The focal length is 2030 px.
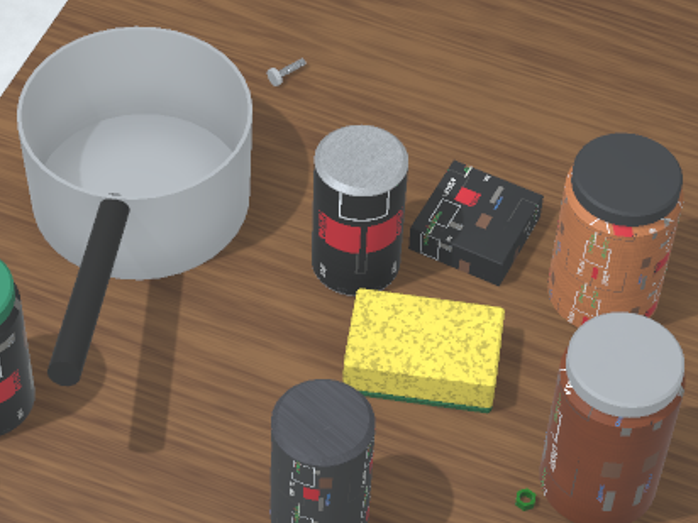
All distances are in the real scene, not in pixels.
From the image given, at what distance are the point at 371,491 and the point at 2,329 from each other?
0.900 ft

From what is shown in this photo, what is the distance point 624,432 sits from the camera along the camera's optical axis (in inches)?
50.19

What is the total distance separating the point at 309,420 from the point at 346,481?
46 millimetres

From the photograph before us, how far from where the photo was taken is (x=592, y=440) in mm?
1291

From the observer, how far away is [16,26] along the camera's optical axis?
2.748 meters

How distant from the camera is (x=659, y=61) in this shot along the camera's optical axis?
1.650 m

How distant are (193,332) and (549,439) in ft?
0.925

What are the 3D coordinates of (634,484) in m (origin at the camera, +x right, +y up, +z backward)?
(0.187, -0.147, -1.328)

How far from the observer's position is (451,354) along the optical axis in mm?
1415

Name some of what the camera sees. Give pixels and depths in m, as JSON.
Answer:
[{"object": "jar", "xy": [612, 420], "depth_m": 1.271}, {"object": "sponge", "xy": [424, 351], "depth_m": 1.416}, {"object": "pot", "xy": [132, 144], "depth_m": 1.570}]

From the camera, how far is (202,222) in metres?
1.466

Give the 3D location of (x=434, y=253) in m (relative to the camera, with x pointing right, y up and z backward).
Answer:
(0.064, 0.006, -1.507)

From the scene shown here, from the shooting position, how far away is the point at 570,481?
133.8 cm

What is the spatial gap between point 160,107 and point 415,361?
322 millimetres

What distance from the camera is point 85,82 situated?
1.545 meters
